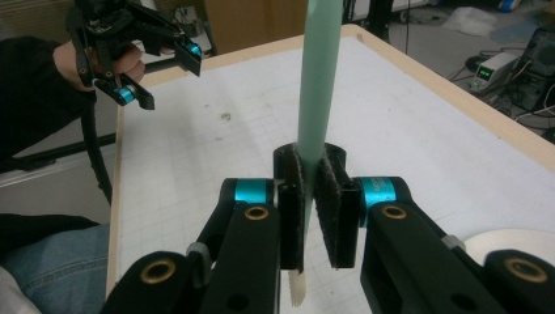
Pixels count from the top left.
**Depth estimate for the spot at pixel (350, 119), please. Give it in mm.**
439 millimeters.

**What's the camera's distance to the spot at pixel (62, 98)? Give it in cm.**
35.8 centimeters.

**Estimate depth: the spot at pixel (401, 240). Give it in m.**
0.061 meters.

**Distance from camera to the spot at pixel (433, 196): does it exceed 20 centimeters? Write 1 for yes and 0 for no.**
1

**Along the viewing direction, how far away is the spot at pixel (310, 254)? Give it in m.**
0.293 meters.

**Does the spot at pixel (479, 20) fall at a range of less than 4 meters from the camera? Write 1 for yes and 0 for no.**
1

